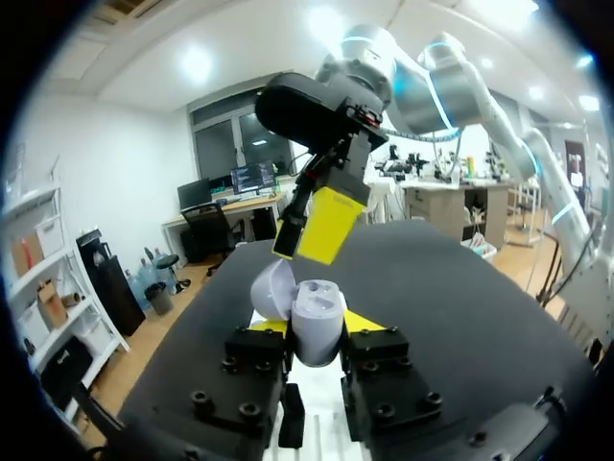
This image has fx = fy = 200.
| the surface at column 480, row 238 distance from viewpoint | 116.0 centimetres |
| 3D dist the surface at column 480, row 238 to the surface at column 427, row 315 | 141.3 centimetres |
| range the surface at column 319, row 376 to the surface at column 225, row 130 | 329.8 centimetres |
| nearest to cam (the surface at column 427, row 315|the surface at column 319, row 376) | the surface at column 319, row 376 |
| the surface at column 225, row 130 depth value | 259.4 centimetres |
